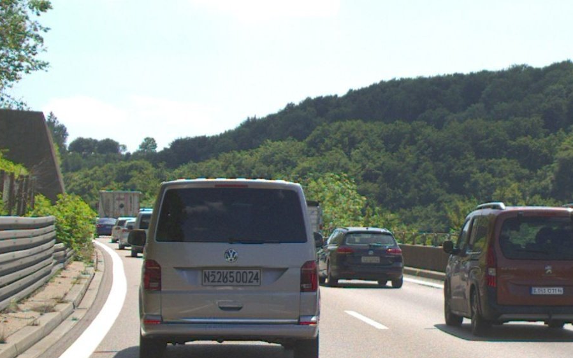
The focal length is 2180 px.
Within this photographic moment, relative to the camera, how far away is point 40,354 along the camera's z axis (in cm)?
2429

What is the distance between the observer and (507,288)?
2854 cm

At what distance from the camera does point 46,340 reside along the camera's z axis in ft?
85.0

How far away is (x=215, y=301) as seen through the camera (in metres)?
21.4

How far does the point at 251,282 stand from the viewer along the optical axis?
2159 centimetres

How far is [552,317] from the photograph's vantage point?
28.6m

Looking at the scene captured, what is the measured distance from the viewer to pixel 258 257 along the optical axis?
21.4 metres

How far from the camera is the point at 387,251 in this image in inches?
2026

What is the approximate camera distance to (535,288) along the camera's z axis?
28.7 meters

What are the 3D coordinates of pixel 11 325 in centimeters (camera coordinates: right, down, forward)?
(-341, 180, 2708)
